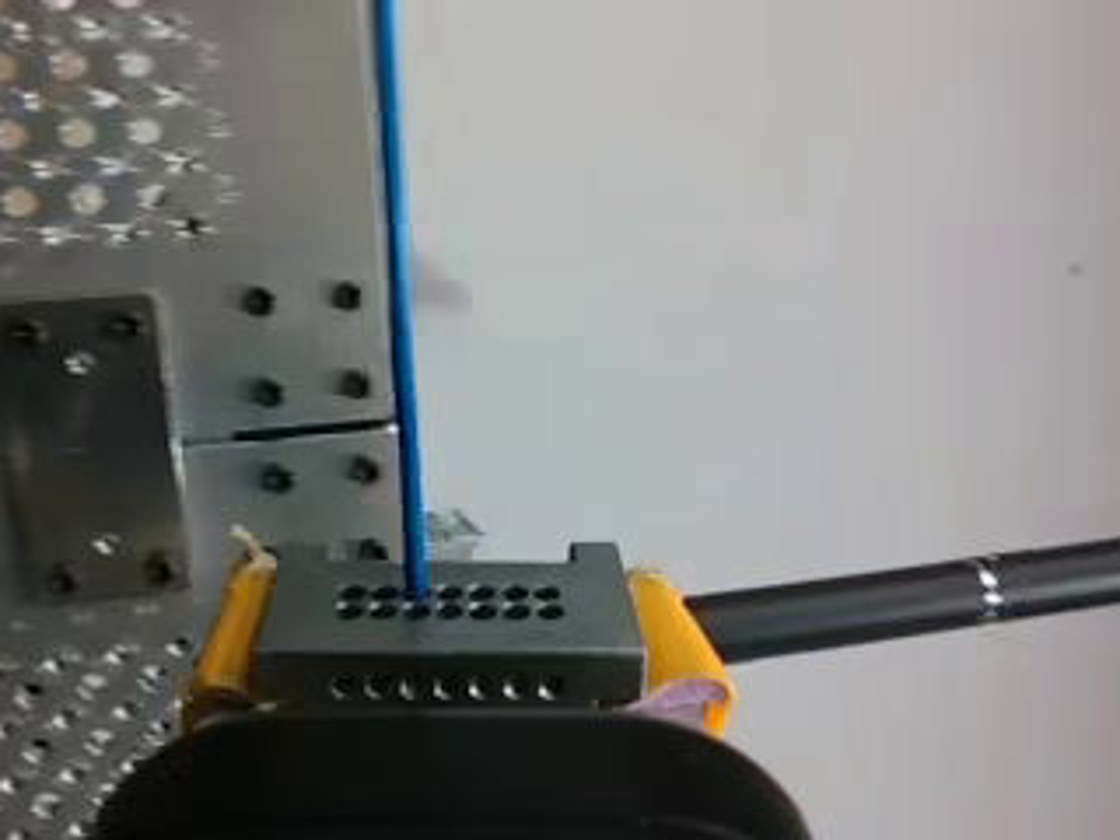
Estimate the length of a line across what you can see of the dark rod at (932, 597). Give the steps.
Real span: about 2.8 cm
Endpoints: (928, 566), (937, 632)
Span in the image = sqrt((937 - 928)^2 + (632 - 566)^2) = 67 px
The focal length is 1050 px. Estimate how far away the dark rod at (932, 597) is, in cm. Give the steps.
Distance from the camera = focal length * real span / span in the image = 1050 * 2.8 / 67 = 43.9 cm
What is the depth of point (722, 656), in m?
0.441
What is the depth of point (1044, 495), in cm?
45.7
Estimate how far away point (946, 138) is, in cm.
41.2
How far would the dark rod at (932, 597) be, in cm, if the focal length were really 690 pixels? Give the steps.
Distance from the camera = focal length * real span / span in the image = 690 * 2.8 / 67 = 28.8 cm
